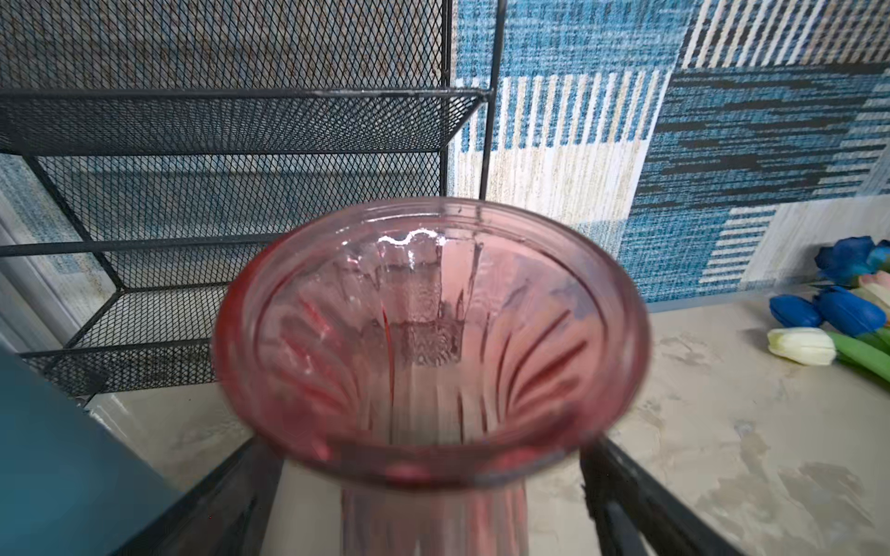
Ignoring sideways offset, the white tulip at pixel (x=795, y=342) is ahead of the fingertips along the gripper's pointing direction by 0.18 meters.
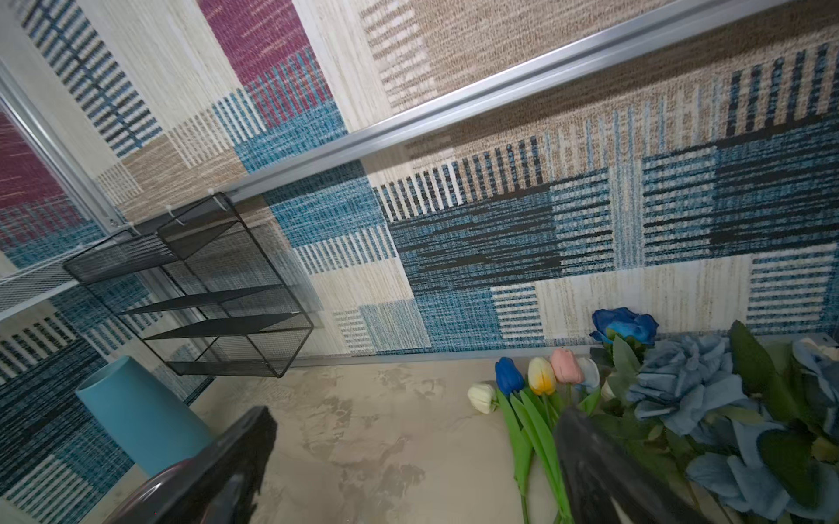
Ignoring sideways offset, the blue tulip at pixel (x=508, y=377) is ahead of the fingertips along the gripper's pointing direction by 0.22 meters.
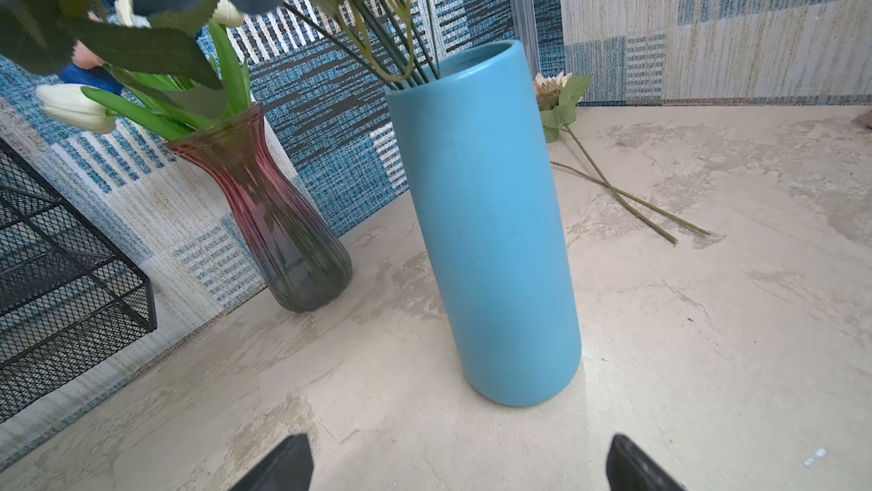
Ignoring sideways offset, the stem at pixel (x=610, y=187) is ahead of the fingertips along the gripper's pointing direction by 0.36 meters.
